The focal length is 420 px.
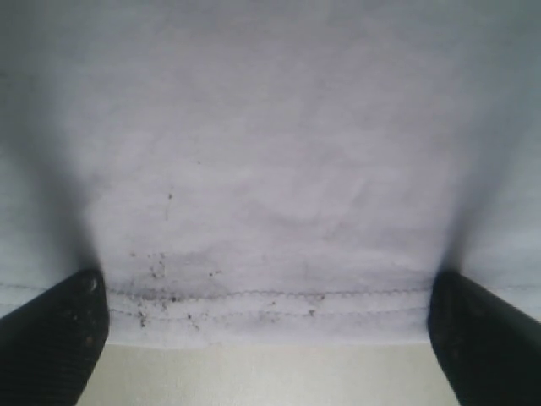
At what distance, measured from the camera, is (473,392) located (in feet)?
0.328

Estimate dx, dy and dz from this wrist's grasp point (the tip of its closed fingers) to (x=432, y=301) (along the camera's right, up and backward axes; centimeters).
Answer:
(4.8, -0.1, -0.2)

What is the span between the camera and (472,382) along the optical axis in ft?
0.330

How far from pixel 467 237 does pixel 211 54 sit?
0.078 m

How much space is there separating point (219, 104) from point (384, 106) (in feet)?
0.120

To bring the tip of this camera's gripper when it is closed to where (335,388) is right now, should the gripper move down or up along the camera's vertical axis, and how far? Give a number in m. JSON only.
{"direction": "down", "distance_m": 0.028}

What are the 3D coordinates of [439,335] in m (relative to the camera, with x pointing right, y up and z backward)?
(0.047, -0.041, -0.115)

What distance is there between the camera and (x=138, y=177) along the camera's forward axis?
0.102 metres

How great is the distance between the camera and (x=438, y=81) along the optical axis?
90mm

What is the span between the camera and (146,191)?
0.342ft

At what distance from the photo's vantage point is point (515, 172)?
0.324ft

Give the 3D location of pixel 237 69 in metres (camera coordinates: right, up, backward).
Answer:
(-0.007, 0.025, -0.089)

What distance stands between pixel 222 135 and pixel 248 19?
1.03 inches

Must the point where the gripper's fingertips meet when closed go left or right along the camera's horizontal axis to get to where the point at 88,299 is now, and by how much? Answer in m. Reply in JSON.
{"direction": "left", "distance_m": 0.046}

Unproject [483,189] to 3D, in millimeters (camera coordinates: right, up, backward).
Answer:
(52, -1, -102)

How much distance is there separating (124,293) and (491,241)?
10.0 centimetres

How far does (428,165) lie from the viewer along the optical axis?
0.325 ft

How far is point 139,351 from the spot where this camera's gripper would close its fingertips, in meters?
0.041

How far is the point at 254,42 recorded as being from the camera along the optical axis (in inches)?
3.39

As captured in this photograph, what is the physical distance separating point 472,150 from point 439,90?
0.057ft

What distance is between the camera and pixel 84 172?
10.0 centimetres

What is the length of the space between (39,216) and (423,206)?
0.095m
